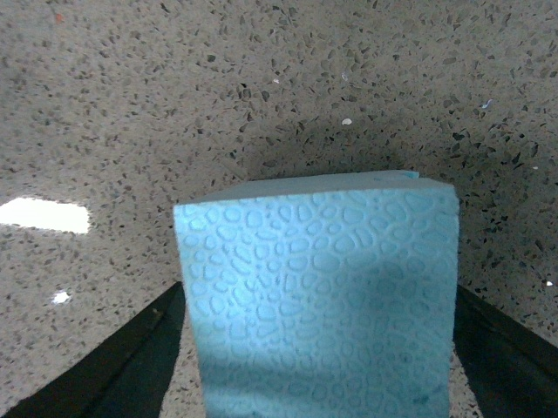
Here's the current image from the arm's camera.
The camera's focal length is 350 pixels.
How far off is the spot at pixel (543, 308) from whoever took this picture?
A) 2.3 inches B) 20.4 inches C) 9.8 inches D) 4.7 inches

D

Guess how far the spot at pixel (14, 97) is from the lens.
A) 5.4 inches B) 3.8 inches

A

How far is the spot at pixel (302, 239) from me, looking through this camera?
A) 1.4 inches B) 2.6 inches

B

